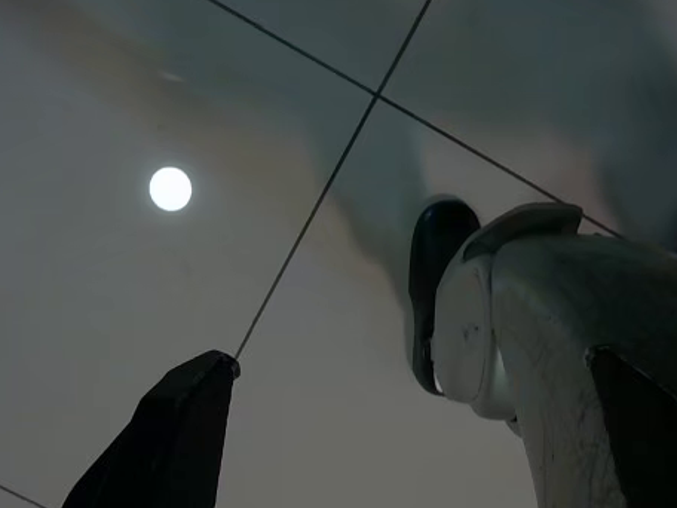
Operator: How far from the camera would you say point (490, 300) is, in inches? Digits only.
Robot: 8.8
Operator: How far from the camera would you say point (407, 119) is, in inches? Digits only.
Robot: 21.6
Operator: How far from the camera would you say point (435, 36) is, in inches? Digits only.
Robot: 21.0
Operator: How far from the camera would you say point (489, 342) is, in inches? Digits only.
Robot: 8.7
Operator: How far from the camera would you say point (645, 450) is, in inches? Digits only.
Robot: 3.4
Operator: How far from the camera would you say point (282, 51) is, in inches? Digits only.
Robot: 21.4
